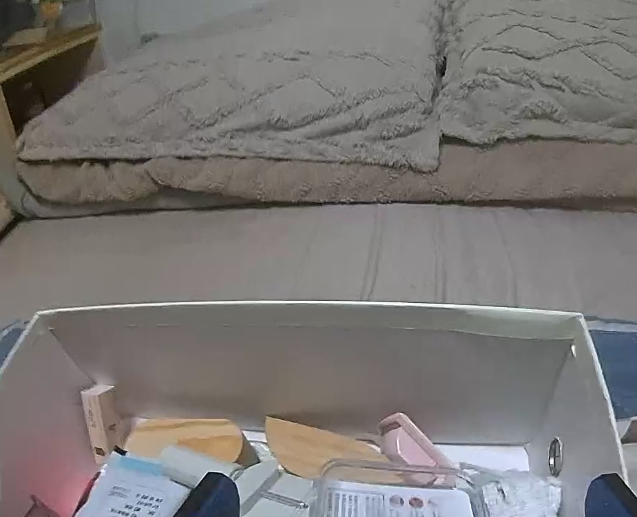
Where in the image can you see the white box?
[307, 359]

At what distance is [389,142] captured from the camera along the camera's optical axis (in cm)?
49.6

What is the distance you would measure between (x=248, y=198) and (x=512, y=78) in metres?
0.36

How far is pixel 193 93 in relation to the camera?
564 mm

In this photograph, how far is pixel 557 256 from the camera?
0.39m

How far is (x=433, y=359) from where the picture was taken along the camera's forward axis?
179mm

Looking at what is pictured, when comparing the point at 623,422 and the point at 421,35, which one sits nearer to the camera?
the point at 623,422

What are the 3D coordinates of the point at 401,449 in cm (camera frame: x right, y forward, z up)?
(3.9, 18.8, -9.2)

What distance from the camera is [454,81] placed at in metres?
0.51

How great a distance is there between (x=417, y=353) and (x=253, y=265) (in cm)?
29.0

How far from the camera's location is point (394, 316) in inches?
6.76

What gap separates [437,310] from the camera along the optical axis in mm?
164

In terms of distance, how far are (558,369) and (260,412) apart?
164 mm

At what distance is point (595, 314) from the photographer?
1.021 ft

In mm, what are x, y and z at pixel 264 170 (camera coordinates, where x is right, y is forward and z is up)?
(-71, 530, 112)

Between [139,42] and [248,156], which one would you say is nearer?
[248,156]

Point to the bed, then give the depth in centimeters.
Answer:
(479,255), 40.5 centimeters

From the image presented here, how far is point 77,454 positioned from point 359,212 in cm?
38.5

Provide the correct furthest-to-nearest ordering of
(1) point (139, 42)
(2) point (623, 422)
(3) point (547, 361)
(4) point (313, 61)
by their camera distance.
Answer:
(1) point (139, 42) > (4) point (313, 61) > (2) point (623, 422) > (3) point (547, 361)
